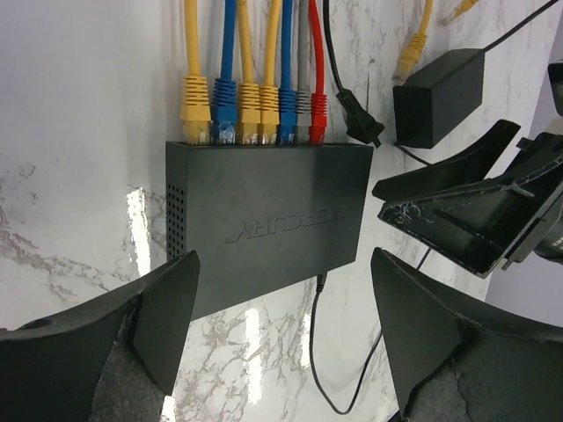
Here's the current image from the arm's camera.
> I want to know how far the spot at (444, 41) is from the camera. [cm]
34.3 cm
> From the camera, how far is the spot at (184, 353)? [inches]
9.2 in
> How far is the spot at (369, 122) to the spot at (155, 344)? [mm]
214 mm
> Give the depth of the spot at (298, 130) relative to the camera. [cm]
22.4 cm
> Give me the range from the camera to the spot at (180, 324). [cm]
12.3 cm
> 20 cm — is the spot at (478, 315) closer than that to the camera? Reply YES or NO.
YES
